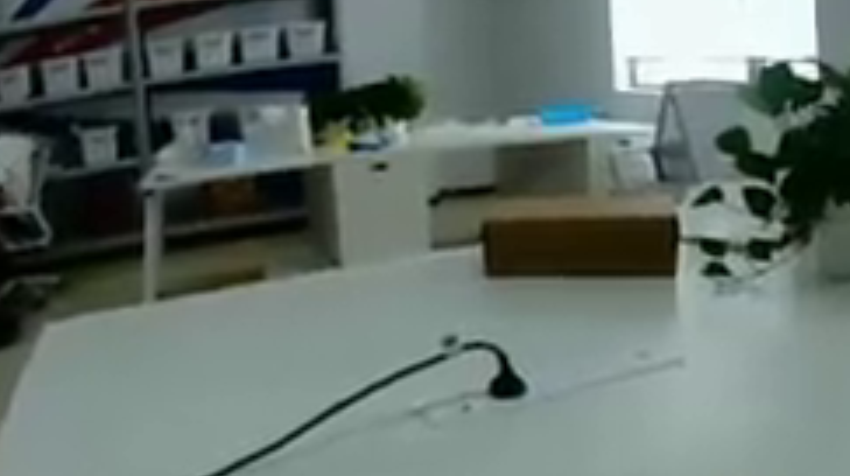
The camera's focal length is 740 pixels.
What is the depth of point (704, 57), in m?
3.979
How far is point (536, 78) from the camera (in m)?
5.722
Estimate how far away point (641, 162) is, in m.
3.262
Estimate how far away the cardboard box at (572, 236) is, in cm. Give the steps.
True span ~ 29.6 cm
Opposite edges: (484, 236), (676, 236)
Span in pixels = 676 - 484 = 192 px
Distance from the camera = focal length * true span / span in pixels = 740 * 29.6 / 192 = 114.1 cm
